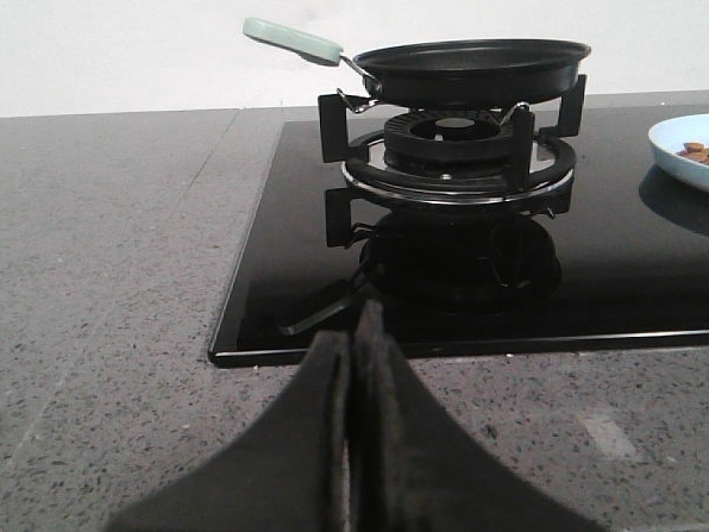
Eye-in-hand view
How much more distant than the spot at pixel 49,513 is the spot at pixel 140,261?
Looks like 154 mm.

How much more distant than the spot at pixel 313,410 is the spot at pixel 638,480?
Looks like 102 mm.

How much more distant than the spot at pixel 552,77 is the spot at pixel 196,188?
Looks like 89 mm.

